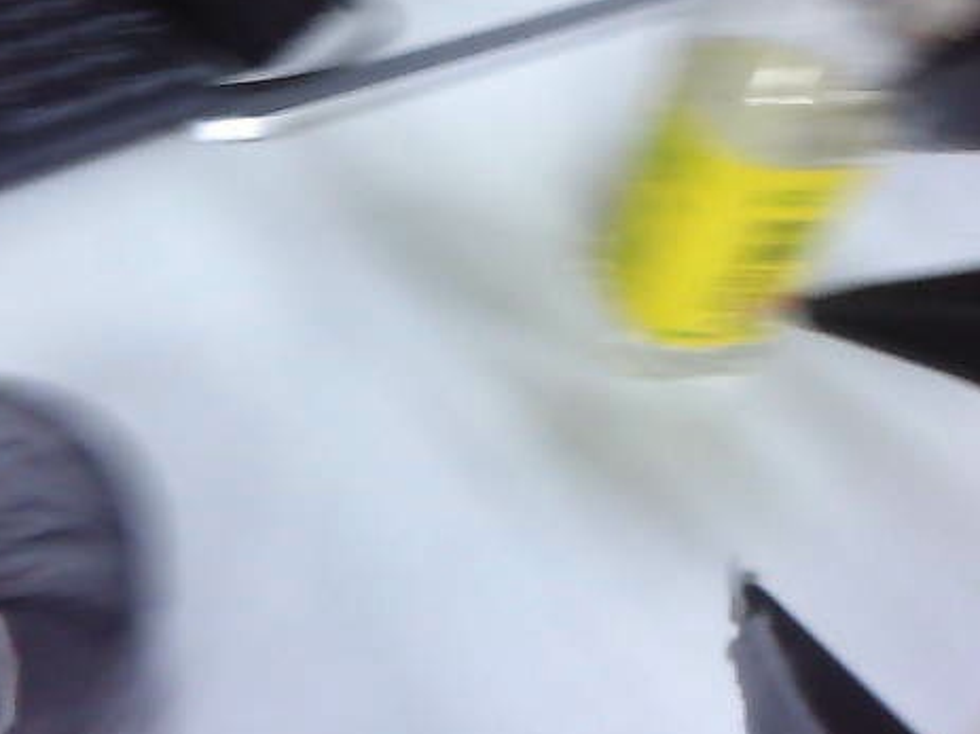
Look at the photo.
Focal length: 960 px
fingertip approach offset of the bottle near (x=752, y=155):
0.17 metres
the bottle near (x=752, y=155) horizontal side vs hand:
right
